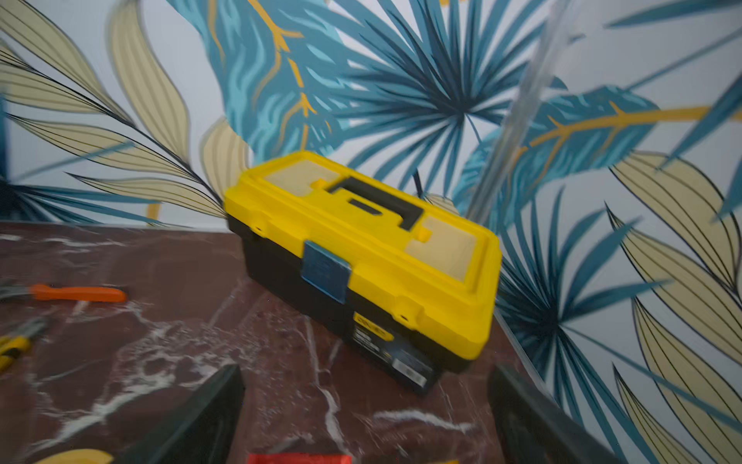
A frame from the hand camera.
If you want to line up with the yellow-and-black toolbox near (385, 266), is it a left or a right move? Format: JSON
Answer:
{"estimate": "right"}
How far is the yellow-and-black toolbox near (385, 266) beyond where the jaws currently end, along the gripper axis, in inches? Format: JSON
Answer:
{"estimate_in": 6.5}
